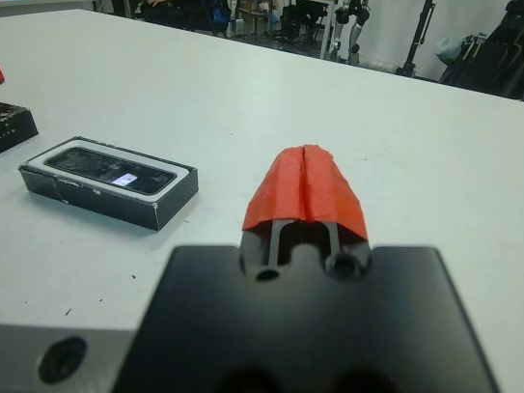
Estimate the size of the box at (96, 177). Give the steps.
Actual span: about 10.8 cm
Edges: (30, 159), (186, 202)
Span in pixels = sqrt((186 - 30)^2 + (202 - 159)^2) = 162 px
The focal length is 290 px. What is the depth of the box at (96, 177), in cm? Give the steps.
Distance from the camera = focal length * actual span / span in pixels = 290 * 10.8 / 162 = 19.3 cm
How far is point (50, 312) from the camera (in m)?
0.138
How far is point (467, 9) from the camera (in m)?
2.606
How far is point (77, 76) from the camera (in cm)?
37.9
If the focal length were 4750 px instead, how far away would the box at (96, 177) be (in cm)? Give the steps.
Distance from the camera = focal length * actual span / span in pixels = 4750 * 10.8 / 162 = 316.7 cm
